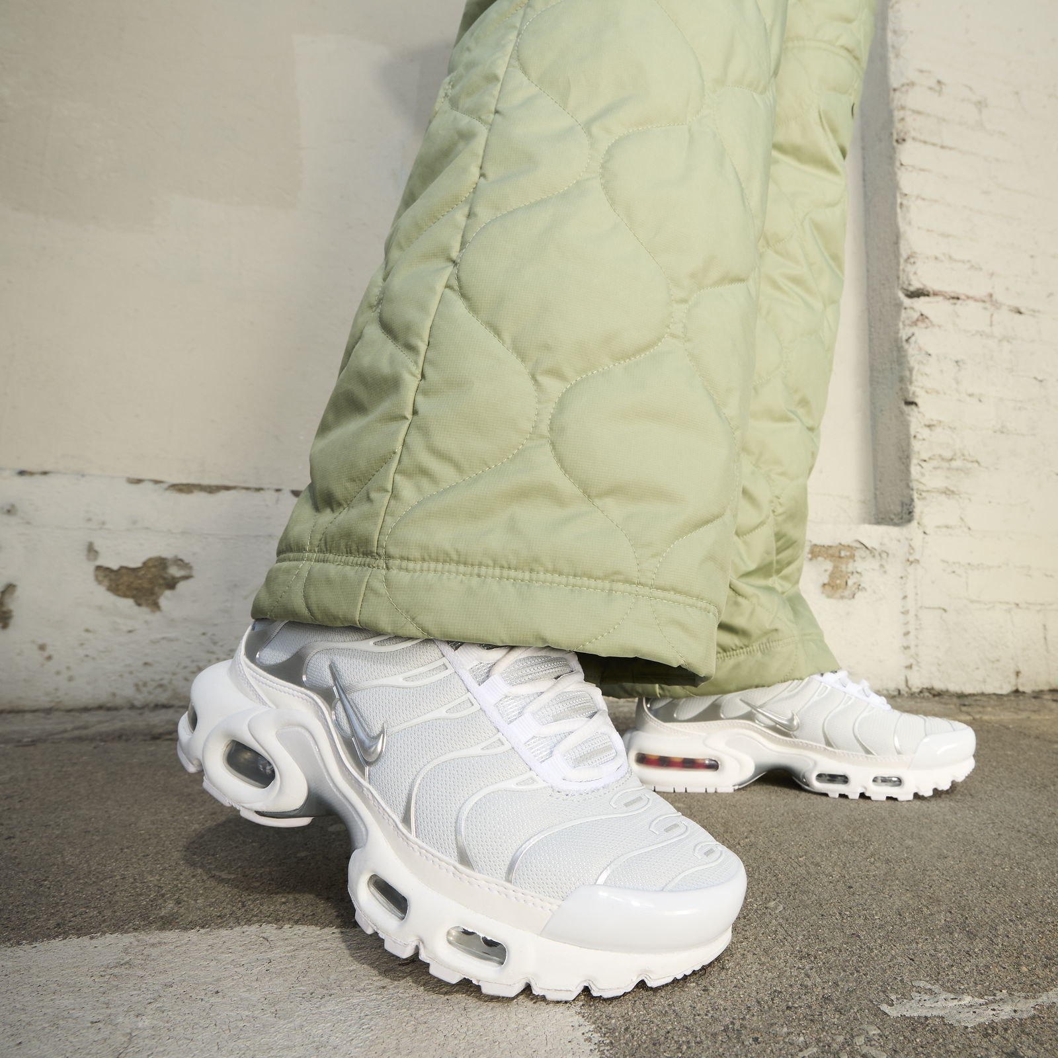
How long is the mesh shoe upper at (495, 758) please? Answer in centimetres.
25.5 cm
How wide is the mesh shoe upper at (495, 758) from the gripper's point of view? Answer in centimetres.
11.2 cm
How far apart are the shoe toe cap at (651, 913) and the mesh shoe upper at (495, 758) in real space, point to point? Answer in centimetres.
9.9 cm
What depth does the camera see the white midsole at (402, 857) at? Answer in centimetres.
45.3 cm
